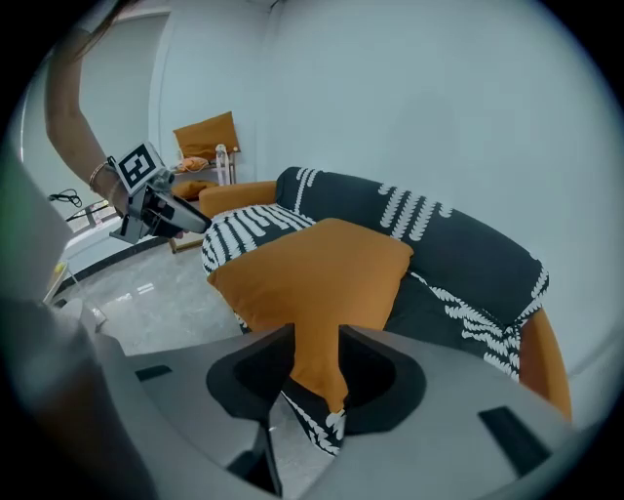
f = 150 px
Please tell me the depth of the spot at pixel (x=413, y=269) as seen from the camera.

around 52.4 cm

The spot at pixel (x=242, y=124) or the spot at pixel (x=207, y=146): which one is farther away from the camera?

the spot at pixel (x=242, y=124)

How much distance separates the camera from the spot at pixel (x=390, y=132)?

around 51.0 cm

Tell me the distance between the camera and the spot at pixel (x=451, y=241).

around 41.8 cm

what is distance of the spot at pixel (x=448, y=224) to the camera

around 42.7 cm

